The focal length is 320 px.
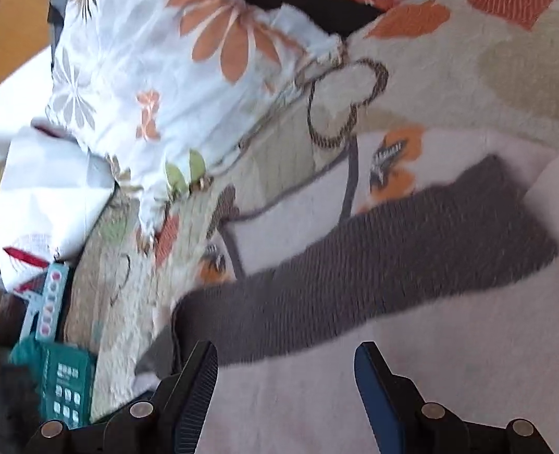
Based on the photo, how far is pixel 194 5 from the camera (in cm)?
29.4

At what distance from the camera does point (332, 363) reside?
0.186 metres

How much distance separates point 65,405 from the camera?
0.486 m

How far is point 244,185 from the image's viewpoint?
37.0 centimetres

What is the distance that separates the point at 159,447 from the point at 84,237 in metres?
0.819

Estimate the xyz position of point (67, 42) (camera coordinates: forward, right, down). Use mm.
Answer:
(351, -321, -295)

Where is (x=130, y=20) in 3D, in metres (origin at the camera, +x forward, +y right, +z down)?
(0.303, -0.182, -0.261)

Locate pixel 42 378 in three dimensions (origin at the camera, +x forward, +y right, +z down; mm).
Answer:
(531, -560, 334)

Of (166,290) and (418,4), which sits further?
(166,290)

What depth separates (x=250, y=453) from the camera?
0.611 feet

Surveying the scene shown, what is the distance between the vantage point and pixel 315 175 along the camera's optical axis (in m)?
0.274

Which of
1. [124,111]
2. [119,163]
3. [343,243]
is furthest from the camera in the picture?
[119,163]

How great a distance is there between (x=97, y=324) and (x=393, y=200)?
0.686 m

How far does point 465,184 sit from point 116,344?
57.3 cm

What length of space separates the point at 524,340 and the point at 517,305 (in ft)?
0.060

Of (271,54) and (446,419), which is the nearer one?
(446,419)

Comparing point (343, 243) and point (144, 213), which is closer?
point (343, 243)

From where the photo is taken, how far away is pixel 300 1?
332mm

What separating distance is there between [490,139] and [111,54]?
1.431 ft

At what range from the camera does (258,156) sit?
0.369m

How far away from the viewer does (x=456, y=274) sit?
15.3 cm

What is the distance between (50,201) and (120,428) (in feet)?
2.558

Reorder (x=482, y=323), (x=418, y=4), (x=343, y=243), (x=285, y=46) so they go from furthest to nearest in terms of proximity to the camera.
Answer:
(x=285, y=46)
(x=418, y=4)
(x=343, y=243)
(x=482, y=323)
